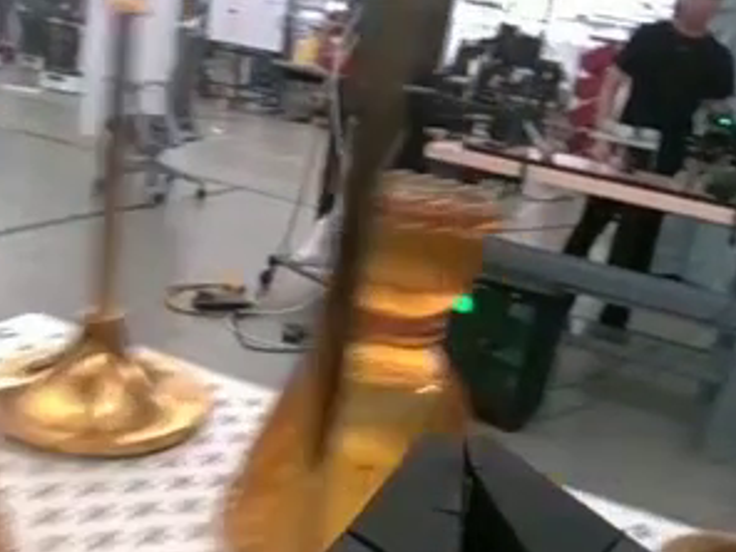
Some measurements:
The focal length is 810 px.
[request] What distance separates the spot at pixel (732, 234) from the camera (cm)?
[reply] 264.2cm
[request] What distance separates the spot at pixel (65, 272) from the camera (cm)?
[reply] 316.0cm
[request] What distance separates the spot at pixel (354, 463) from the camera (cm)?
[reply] 17.8cm
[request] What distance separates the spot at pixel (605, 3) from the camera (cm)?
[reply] 346.6cm
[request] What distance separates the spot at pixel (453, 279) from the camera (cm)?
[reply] 18.0cm
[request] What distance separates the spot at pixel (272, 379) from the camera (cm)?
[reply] 252.3cm
